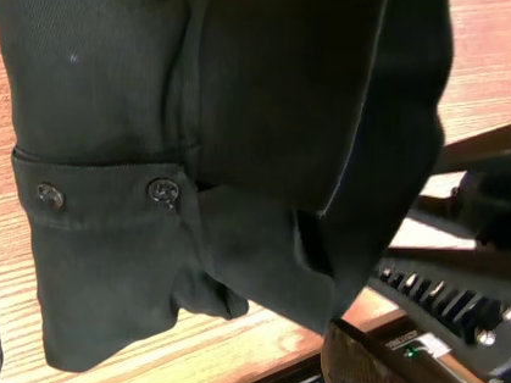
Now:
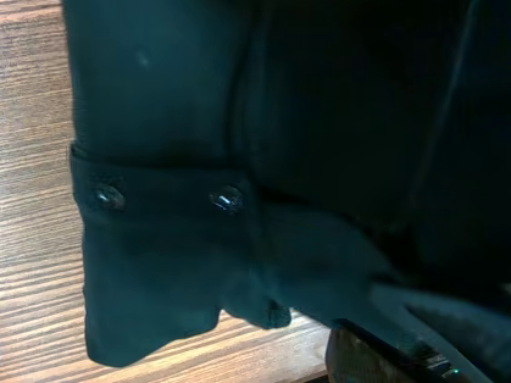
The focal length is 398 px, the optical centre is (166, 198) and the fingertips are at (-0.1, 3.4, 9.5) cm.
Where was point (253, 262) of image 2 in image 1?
[196, 255]
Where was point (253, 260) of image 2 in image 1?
[196, 253]
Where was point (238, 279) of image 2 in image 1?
[187, 274]
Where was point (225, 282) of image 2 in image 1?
[175, 277]
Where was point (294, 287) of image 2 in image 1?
[239, 277]
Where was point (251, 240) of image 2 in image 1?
[192, 233]
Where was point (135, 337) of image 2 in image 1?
[93, 340]
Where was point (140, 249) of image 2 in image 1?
[86, 247]
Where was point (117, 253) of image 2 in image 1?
[64, 253]
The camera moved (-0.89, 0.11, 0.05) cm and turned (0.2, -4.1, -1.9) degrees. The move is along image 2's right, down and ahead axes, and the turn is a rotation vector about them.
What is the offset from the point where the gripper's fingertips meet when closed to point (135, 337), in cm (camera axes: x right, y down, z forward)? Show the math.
In image 1: (93, 340)
Lens distortion: small
With the camera's turn undone = (93, 340) rotated by (-0.2, 4.1, 1.9) degrees = (117, 338)
Shift in x = 117 - 135 = -18 px
Pixels from centre = 117 - 166 = -49 px
Depth = (focal length * move right - pixels from centre * move ahead) / shift = (398 * (-0.89) - (-49) * 0.05) / (-18) = (-354.22 - (-2.45)) / (-18) = -351.77 / (-18) = 19.5 cm
Right of the camera = (x - centre x) * depth / focal length = (135 - 166) * 19.5 / 398 = -1.5 cm
Down from the camera = (y - centre y) * depth / focal length = (337 - 198) * 19.5 / 398 = 6.8 cm
Offset = (right, down, depth) - fingertips = (-1.5, 6.8, 19.5) - (-0.1, 3.4, 9.5) = (-1.4, 3.4, 10.0) cm
Between the fingers? no
